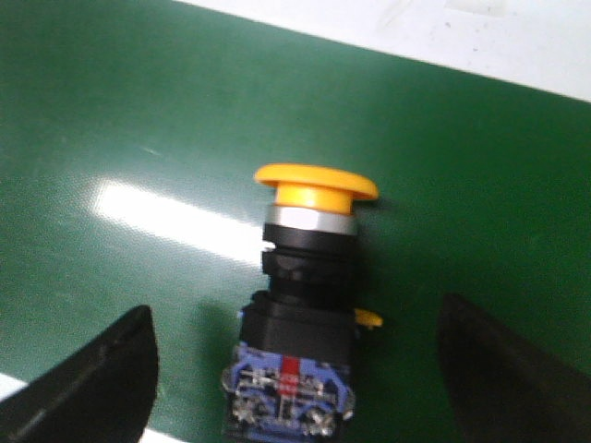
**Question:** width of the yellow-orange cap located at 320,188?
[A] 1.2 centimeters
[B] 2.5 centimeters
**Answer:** A

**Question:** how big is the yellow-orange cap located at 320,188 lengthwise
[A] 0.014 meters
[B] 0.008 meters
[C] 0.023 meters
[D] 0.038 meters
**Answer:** D

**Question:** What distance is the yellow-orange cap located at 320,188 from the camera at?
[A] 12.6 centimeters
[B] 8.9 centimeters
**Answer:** A

